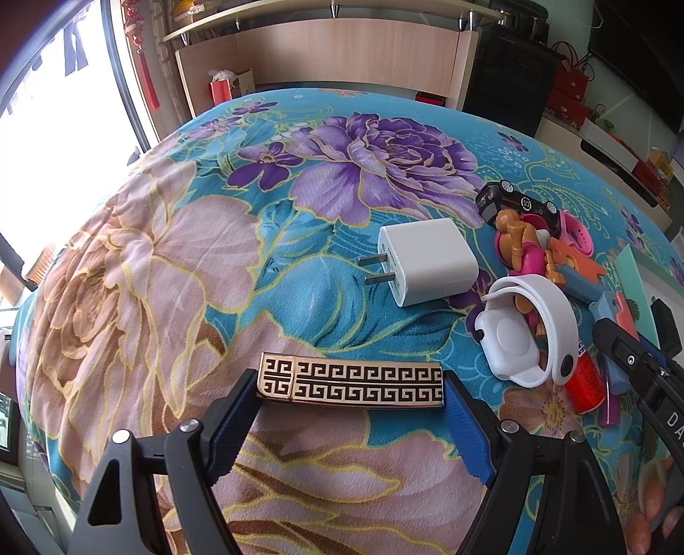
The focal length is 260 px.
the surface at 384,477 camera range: 0.092 meters
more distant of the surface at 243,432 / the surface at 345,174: the surface at 345,174
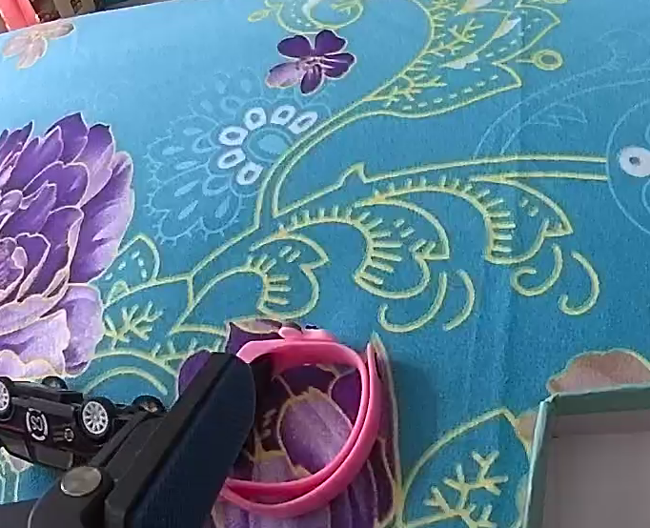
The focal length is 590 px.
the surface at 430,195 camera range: 0.210 meters
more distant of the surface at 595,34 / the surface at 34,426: the surface at 595,34
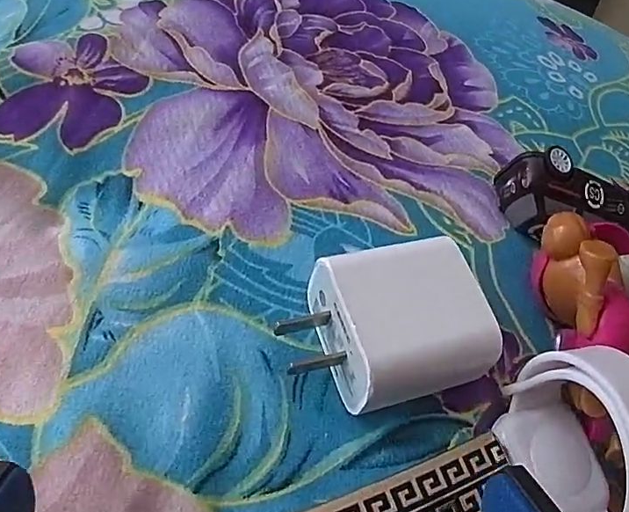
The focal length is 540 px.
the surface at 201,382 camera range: 0.139 meters
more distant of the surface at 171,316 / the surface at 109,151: the surface at 109,151
